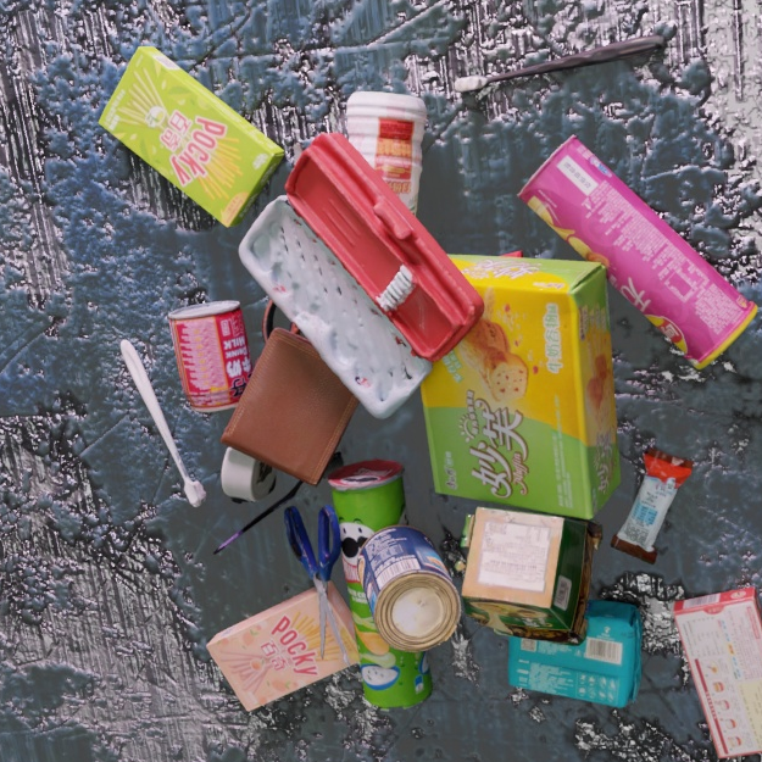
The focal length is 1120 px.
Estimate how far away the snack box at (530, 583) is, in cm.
98.5
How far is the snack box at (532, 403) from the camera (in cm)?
95.2
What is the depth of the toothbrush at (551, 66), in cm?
92.8
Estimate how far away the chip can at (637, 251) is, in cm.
92.7
